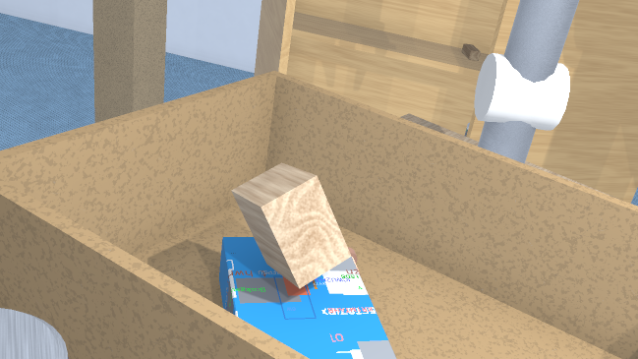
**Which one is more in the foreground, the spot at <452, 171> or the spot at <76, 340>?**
spot at <76, 340>

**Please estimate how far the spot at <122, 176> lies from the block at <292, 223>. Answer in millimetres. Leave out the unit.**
147

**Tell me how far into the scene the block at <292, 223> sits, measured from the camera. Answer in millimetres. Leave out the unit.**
413

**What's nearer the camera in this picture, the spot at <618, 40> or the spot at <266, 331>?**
spot at <266, 331>

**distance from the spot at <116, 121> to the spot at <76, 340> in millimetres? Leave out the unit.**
162

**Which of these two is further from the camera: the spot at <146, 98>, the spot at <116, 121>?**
spot at <146, 98>

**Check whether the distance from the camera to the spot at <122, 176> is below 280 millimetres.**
No.

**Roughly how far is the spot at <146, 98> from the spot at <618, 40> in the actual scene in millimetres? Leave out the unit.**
1038

